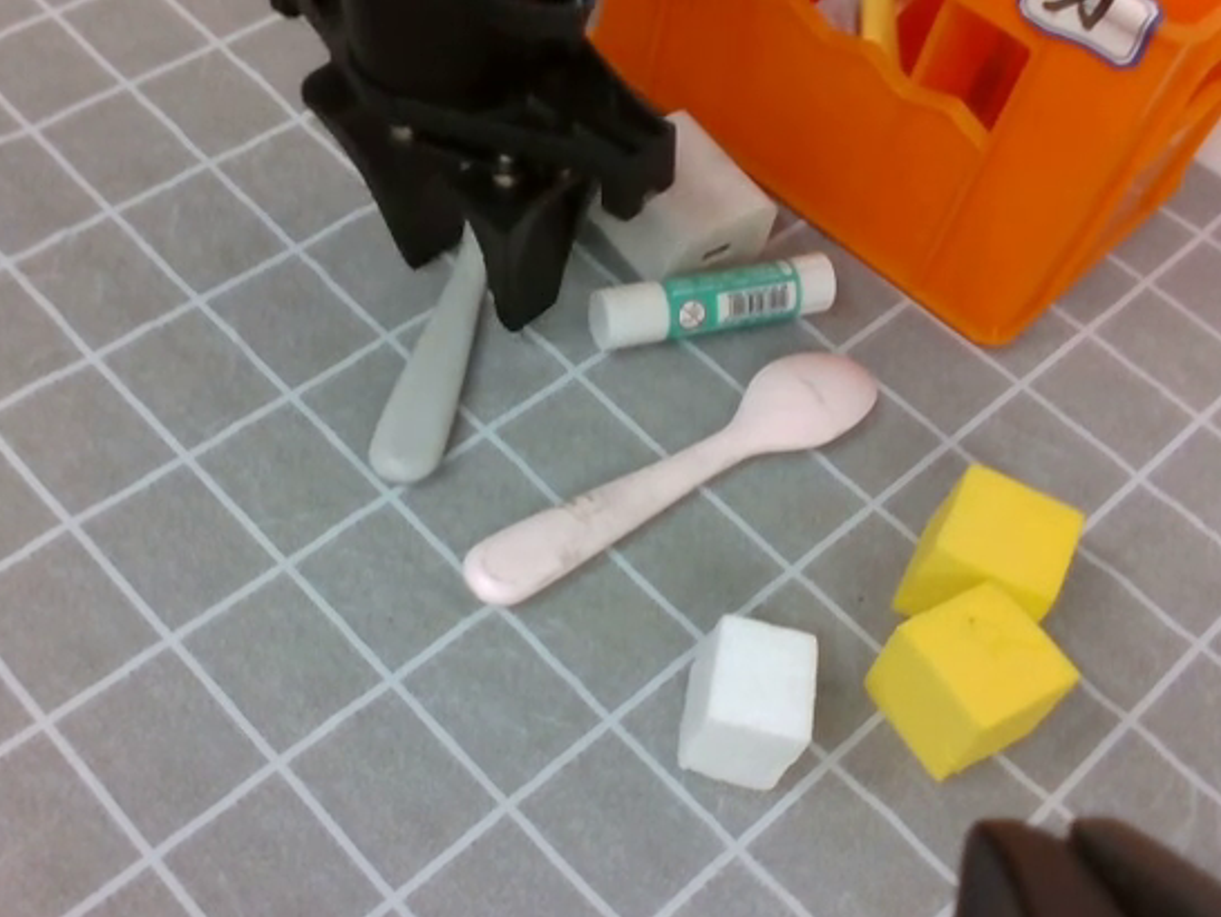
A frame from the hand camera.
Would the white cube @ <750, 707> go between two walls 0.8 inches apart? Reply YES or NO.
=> NO
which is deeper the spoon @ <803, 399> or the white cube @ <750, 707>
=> spoon
